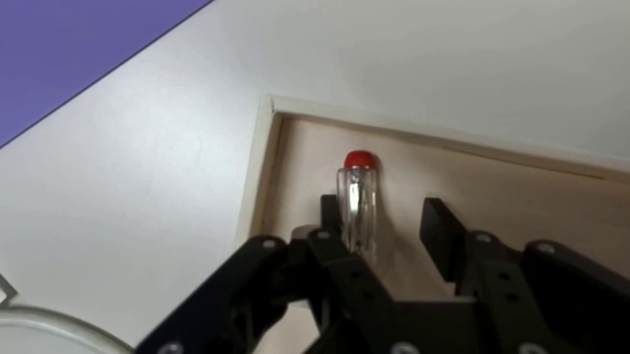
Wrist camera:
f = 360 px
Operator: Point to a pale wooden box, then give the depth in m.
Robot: (x=253, y=182), 0.181 m
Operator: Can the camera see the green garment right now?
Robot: No
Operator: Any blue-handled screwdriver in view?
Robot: No
